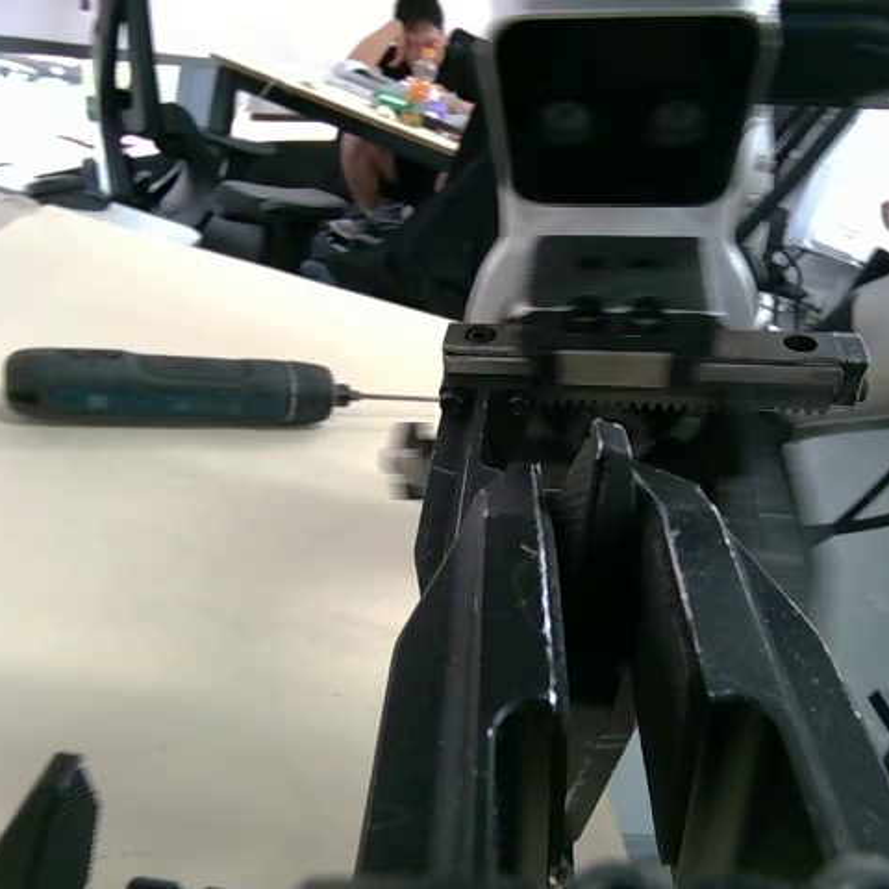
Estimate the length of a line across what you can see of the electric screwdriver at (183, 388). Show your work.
Physical size ≈ 19.2 cm
Opposite edges: (2, 385), (358, 392)
Size in pixels = sqrt((358 - 2)^2 + (392 - 385)^2) = 356 px
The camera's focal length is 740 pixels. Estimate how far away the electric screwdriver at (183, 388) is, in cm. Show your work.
Distance = focal length * physical size / size in pixels = 740 * 19.2 / 356 = 39.9 cm
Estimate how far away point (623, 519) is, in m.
0.079
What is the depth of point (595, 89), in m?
0.122
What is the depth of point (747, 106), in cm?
12.3
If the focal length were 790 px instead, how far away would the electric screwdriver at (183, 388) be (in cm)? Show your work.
Distance = focal length * physical size / size in pixels = 790 * 19.2 / 356 = 42.6 cm
